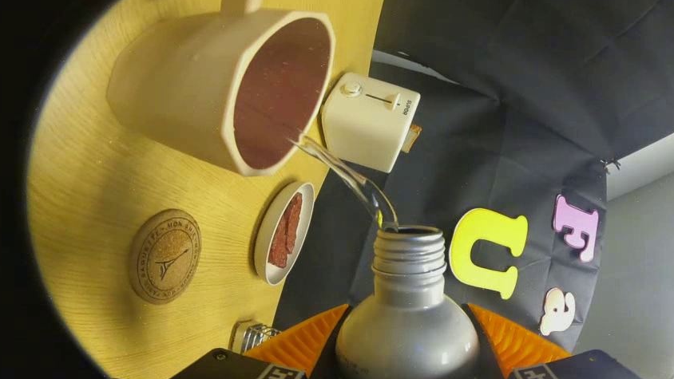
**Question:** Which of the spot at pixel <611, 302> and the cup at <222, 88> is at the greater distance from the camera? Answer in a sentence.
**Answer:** The spot at pixel <611, 302> is the farther one.

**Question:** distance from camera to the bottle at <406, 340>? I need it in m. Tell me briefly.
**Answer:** Maybe 0.081 meters.

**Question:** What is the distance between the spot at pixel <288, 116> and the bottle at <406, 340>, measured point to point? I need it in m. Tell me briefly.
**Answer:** Straight line: 0.131 meters.

